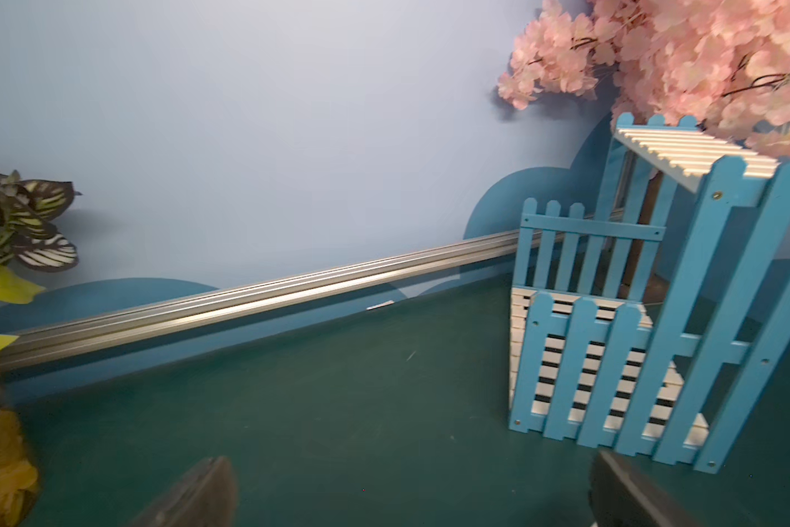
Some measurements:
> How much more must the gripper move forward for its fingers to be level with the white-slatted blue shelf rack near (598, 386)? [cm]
19.3
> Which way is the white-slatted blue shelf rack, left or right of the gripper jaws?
right
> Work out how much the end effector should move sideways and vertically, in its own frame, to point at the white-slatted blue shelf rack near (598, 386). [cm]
right: 17.5, down: 18.4
